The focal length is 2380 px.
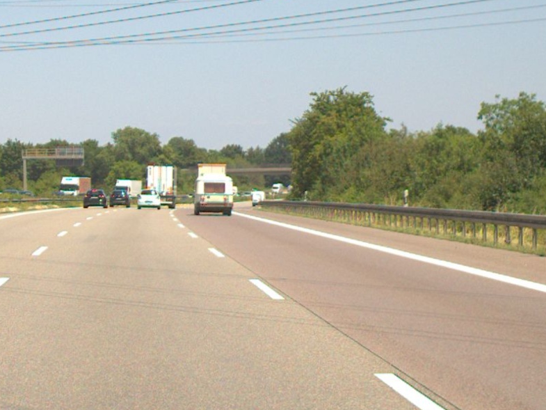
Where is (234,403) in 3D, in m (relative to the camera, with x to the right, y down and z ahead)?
(-0.27, 1.37, 16.55)

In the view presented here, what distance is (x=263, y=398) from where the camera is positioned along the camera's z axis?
17.0 m

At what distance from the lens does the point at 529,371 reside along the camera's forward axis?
19.4 meters

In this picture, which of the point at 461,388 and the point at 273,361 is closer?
the point at 461,388

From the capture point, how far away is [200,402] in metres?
16.6

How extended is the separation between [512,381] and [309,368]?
6.50 ft

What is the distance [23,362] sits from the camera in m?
19.7

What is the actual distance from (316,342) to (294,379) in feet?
13.8

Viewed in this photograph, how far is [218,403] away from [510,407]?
2022 mm

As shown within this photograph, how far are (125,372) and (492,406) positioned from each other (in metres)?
3.90

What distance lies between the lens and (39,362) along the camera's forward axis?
64.8 feet

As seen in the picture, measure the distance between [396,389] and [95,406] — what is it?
275 centimetres

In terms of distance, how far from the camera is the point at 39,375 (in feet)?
61.2

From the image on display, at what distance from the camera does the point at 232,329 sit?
24.7 m

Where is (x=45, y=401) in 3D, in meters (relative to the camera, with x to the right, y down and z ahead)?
(-1.56, 1.34, 16.32)

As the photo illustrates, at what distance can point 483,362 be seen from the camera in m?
20.2

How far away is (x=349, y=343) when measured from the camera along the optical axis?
74.2 ft

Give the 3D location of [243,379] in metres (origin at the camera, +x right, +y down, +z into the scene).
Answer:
(-0.23, 1.34, 18.43)

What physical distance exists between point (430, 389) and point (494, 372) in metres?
1.75
